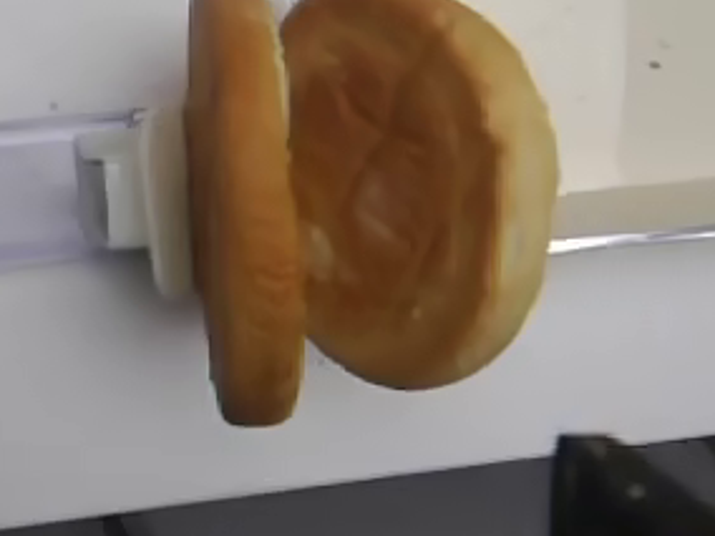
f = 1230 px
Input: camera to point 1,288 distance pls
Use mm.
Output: Around 287 mm
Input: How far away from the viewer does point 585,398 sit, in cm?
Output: Around 33.8 cm
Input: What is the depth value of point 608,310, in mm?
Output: Around 336 mm
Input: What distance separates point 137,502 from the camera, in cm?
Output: Around 30.6 cm
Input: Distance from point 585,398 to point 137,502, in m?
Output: Around 0.122 m
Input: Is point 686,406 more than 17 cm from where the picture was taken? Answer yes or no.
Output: Yes
